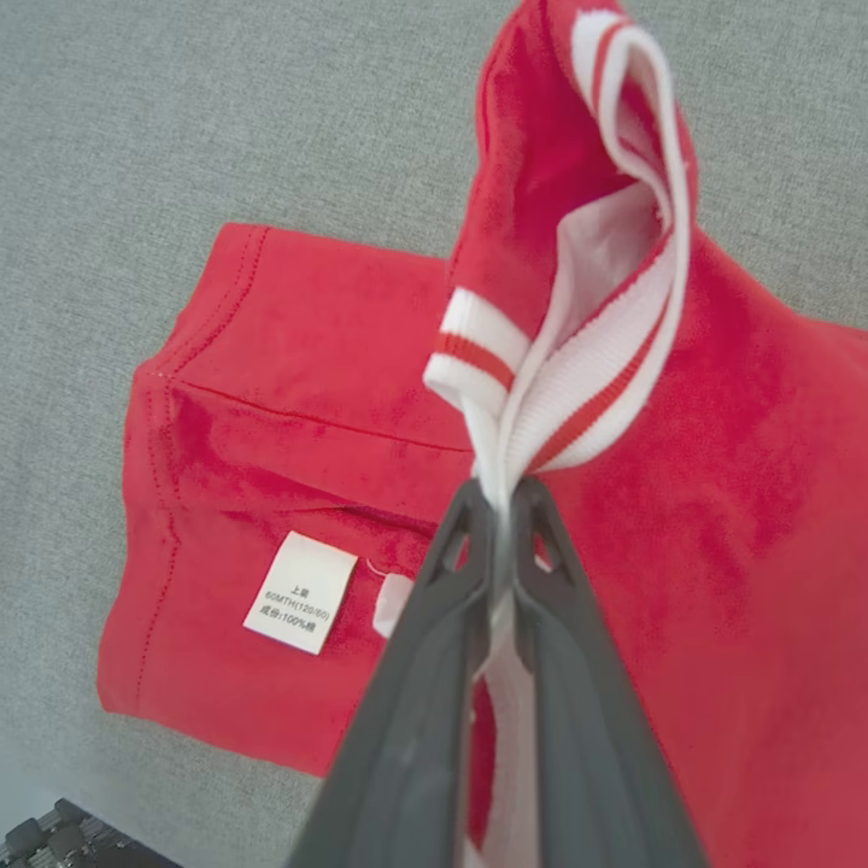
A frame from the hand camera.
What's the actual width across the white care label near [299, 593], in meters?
0.025 meters.
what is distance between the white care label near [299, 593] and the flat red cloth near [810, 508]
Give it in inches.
6.0 inches.
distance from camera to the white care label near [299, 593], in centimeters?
18.1 centimeters.
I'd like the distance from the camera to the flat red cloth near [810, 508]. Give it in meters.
0.163 meters.
